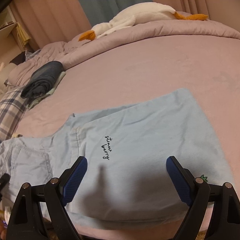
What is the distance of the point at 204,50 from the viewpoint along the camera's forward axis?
0.261 m

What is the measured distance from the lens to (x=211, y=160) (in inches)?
3.81

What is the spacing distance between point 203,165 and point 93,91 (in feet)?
0.968

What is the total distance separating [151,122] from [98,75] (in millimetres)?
282

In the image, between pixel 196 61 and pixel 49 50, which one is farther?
pixel 49 50

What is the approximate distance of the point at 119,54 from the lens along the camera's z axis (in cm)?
42.4

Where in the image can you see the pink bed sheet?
[165,70]

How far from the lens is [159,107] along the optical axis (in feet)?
0.548

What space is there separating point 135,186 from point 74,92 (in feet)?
1.107

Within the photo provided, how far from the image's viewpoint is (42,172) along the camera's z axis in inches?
6.99

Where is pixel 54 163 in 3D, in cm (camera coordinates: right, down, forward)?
(-13.2, 8.4, 19.0)

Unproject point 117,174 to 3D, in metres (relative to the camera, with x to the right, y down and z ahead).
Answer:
(-0.004, 0.070, 0.135)

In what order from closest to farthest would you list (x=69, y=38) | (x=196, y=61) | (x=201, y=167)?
(x=201, y=167)
(x=196, y=61)
(x=69, y=38)

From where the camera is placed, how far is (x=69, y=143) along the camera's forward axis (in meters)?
0.209

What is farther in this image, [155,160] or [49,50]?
[49,50]

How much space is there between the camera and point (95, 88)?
1.018 feet

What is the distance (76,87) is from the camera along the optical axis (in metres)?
0.371

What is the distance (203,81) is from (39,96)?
2.080 feet
